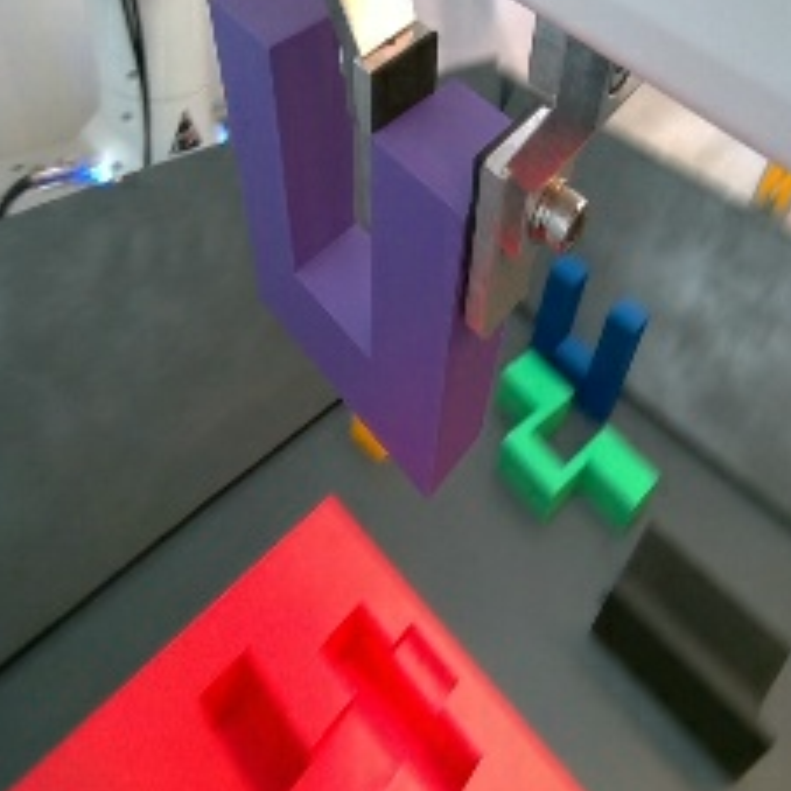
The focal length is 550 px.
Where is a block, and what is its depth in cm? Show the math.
Pixel: (701, 624)
Edge pixels: (655, 691), (740, 607)
Apparent span = √((740 - 655)² + (691 - 607)²) = 120 px
True span ≈ 9.1 cm
Distance = focal length × true span / apparent span = 550 × 9.1 / 120 = 41.7 cm
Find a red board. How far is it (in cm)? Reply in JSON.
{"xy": [320, 677], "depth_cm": 33.1}
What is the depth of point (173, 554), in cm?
42.3
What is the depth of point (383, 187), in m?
0.136
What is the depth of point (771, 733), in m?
0.356
